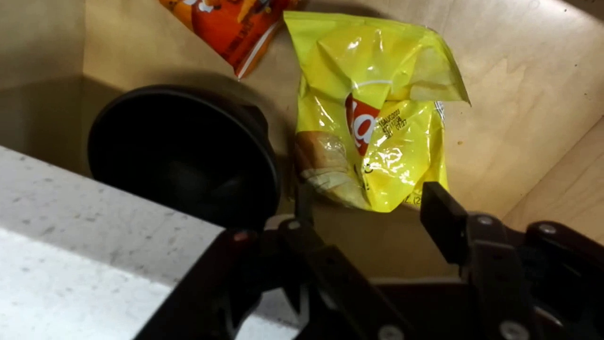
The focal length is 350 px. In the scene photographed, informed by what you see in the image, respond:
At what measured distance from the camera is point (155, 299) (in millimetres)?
125

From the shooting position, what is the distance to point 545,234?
0.376ft

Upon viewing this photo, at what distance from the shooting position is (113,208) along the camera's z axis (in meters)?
0.13

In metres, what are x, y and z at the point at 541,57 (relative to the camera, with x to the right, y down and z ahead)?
(0.155, -0.073, 0.226)

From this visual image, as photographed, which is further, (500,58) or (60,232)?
(500,58)

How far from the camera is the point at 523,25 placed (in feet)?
0.71

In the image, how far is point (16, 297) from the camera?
0.446 feet

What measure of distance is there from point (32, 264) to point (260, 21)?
0.504ft

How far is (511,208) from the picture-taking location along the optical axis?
291 mm

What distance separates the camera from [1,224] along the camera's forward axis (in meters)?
0.12

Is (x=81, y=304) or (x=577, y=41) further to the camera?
(x=577, y=41)

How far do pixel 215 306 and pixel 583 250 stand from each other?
0.11 metres

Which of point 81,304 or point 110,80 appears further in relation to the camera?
point 110,80

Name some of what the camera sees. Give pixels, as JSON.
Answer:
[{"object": "bag", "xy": [377, 118]}, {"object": "black bowl", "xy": [184, 151]}]

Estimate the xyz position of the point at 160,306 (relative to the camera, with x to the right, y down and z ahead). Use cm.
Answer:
(-3.6, 3.4, 8.7)

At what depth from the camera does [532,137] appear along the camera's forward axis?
0.26 m

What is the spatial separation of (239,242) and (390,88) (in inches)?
5.27

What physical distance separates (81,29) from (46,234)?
0.17 metres
